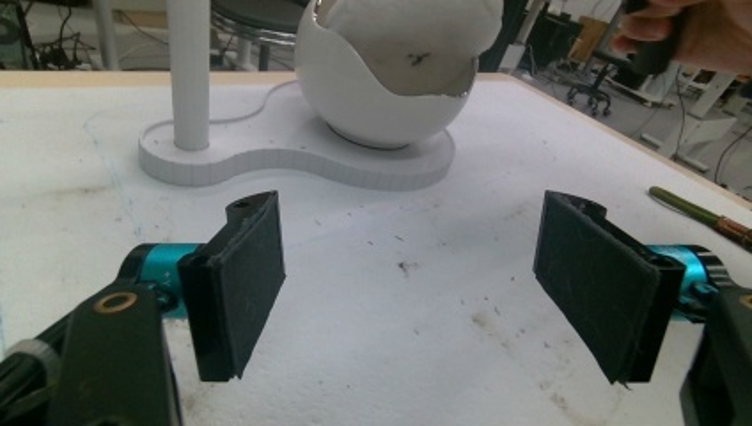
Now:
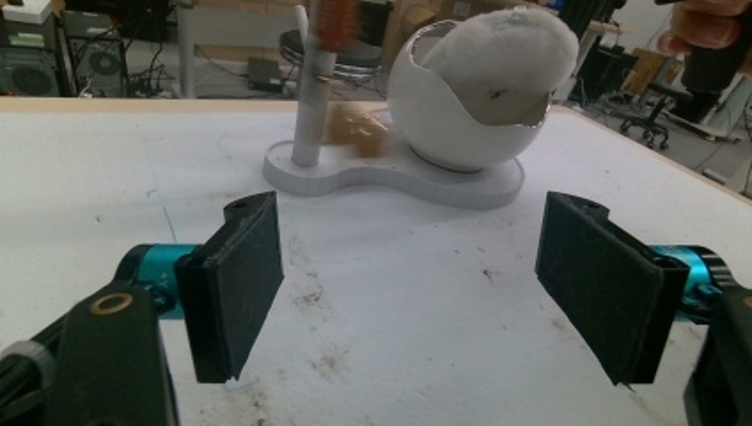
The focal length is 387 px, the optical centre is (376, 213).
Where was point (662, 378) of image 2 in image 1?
[586, 371]
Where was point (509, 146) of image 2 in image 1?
[434, 119]
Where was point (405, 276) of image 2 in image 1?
[304, 277]
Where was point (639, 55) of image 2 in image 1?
[584, 23]
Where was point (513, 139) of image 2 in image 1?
[437, 111]
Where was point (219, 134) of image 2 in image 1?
[88, 113]
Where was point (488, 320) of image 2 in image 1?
[399, 323]
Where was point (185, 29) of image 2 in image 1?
out of view
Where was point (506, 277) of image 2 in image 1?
[425, 269]
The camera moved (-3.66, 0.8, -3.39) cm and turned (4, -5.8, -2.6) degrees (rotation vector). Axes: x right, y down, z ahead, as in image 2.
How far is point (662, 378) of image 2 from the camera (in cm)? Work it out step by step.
Match in image 1: (586, 371)
Lens distortion: small
With the camera's turn undone = (586, 371) rotated by (-4, 5.8, 2.6) degrees = (639, 426)
Shift in y = 426 - 378 = 48 px
Pixels from centre = 426 - 213 = 213 px
Depth = (focal length * move down - pixels from centre * move ahead) / shift = (387 * 0.8 - 213 * (-3.39)) / 48 = (309.6 - (-722.07)) / 48 = 1031.67 / 48 = 21.5 cm
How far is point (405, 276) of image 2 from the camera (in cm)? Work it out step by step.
Match in image 1: (304, 277)
Lens distortion: small
With the camera's turn undone = (304, 277) rotated by (-4, 5.8, 2.6) degrees = (340, 302)
Shift in x = 340 - 405 = -65 px
Pixels from centre = 340 - 376 = -36 px
Depth = (focal length * move right - pixels from centre * move ahead) / shift = (387 * (-3.66) - (-36) * (-3.39)) / (-65) = (-1416.42 - 122.04) / (-65) = -1538.46 / (-65) = 23.7 cm
